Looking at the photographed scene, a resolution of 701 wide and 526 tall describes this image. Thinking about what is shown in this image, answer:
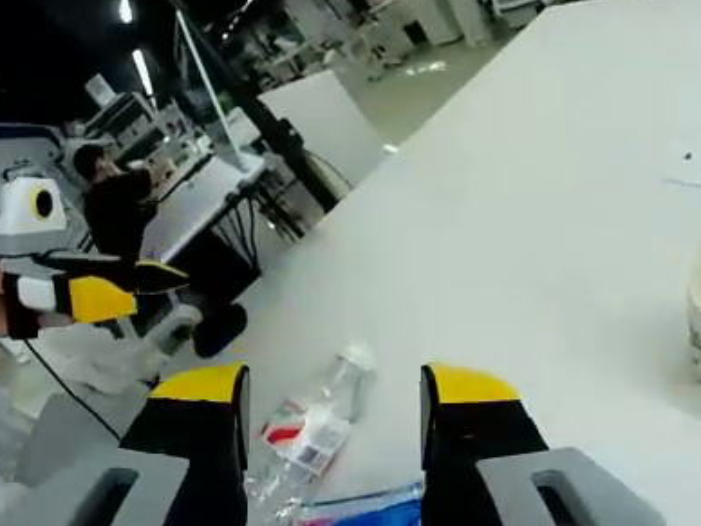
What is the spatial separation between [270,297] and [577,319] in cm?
40.7

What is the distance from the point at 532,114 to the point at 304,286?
0.401m

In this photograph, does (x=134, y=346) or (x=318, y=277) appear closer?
(x=318, y=277)

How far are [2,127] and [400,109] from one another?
168.11 inches

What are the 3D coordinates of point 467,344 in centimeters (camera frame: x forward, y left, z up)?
(30.7, -9.7, -7.0)

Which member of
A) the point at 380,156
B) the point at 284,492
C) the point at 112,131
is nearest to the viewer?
the point at 284,492

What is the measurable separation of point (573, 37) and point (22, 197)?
86.2 centimetres

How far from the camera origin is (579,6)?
0.631 meters

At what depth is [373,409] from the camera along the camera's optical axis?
313mm

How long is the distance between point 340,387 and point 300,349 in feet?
0.442

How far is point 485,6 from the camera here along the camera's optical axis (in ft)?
9.007

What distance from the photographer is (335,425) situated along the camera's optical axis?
28.2 centimetres

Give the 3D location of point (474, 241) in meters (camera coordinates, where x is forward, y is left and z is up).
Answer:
(0.388, -0.130, 0.020)

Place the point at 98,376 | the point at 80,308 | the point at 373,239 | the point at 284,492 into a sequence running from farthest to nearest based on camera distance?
the point at 98,376, the point at 373,239, the point at 284,492, the point at 80,308

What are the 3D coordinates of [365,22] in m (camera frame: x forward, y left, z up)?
(4.225, -0.240, 3.061)

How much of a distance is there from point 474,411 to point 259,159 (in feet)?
1.614

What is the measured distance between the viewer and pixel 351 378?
1.002 ft

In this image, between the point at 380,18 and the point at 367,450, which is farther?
the point at 380,18

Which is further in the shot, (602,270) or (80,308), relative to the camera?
(602,270)

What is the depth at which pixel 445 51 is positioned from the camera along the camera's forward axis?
3.529 metres

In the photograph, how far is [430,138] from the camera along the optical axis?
1.992ft

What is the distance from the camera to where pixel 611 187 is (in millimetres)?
308

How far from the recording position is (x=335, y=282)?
1.577ft
